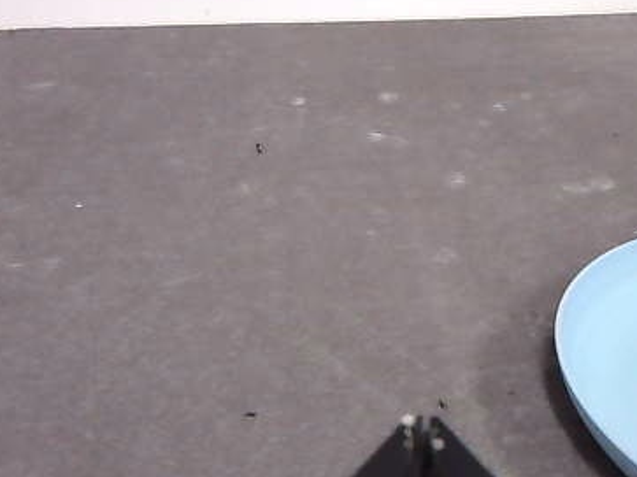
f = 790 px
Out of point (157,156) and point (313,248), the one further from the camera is point (157,156).
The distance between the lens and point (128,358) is thirty-four centimetres.
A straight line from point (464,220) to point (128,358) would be nineteen centimetres long.
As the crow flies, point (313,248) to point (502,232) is ten centimetres.
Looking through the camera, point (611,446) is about twenty-five centimetres away.
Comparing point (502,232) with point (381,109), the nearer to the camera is point (502,232).
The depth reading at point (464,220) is forty-three centimetres.
